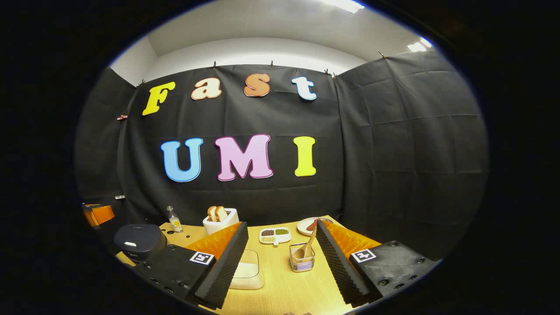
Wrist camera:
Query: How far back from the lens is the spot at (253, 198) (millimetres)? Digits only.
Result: 925
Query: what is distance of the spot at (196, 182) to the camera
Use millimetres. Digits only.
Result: 835
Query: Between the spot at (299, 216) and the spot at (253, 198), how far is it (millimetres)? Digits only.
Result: 386
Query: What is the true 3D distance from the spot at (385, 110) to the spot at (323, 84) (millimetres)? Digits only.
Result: 647
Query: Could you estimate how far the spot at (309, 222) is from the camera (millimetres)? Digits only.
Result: 771
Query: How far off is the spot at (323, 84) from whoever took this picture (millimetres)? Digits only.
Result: 1107
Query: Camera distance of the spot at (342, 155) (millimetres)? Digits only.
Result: 1107
